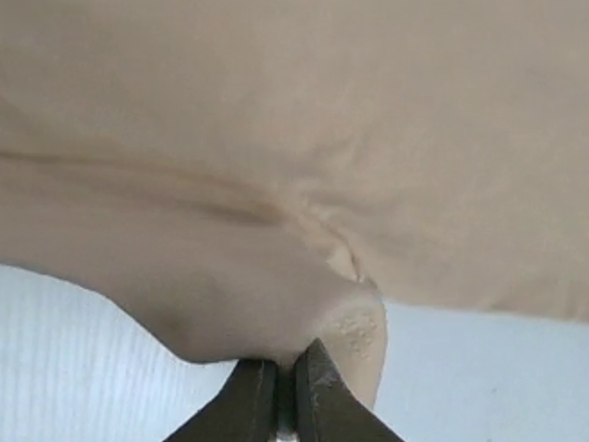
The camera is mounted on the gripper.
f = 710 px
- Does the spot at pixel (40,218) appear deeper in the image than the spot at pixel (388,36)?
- No
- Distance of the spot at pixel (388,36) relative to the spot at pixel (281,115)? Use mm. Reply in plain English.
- roughly 57 mm
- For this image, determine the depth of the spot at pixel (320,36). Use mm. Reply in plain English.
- I'd say 277 mm.
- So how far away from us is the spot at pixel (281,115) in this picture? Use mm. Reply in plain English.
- Around 275 mm.
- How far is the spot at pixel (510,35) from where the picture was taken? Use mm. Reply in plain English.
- About 315 mm.
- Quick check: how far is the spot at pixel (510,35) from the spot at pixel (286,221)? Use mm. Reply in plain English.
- Roughly 133 mm in a straight line.
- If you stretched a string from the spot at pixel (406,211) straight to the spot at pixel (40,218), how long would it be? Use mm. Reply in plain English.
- The distance is about 153 mm.
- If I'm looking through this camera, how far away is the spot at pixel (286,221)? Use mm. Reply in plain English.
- I'd estimate 282 mm.
